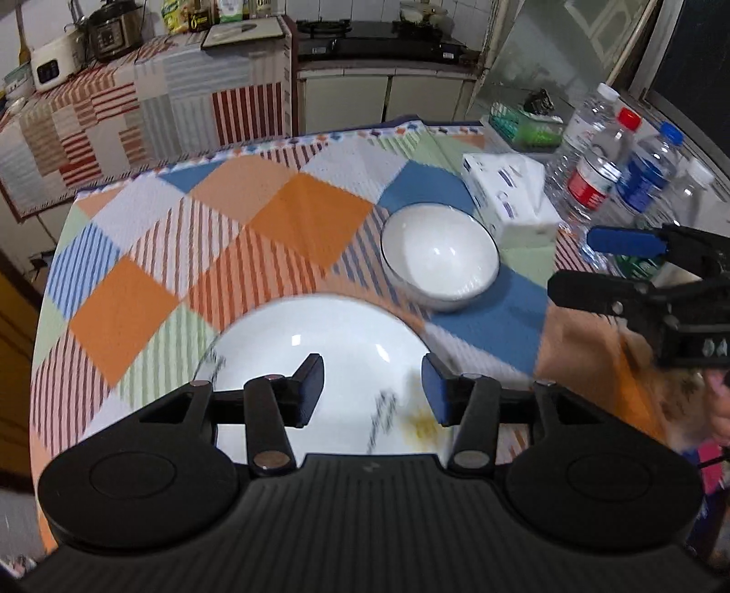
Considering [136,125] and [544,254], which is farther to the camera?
[136,125]

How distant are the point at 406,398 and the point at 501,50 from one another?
1.143 meters

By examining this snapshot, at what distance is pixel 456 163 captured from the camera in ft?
1.663

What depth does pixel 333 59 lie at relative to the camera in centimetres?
106.5

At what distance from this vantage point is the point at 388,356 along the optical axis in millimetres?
284

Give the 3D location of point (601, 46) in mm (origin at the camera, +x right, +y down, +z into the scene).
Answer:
(596, -602, 555)

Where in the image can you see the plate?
(320, 347)

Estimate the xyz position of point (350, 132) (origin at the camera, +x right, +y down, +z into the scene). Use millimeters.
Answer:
(-30, -251, 533)

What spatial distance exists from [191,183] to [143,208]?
0.082 metres

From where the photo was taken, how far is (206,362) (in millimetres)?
250

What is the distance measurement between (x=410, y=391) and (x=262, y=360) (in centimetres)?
12.8

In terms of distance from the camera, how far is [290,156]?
19.01 inches

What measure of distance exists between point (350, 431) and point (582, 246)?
15.62 inches

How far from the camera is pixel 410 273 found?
0.368m

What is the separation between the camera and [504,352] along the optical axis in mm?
330

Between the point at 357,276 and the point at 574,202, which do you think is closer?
the point at 357,276

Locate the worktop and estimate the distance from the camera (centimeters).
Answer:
[283,215], 41.3 centimeters

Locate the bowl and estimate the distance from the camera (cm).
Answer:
[438, 256], 37.1 cm

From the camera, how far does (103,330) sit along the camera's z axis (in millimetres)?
297
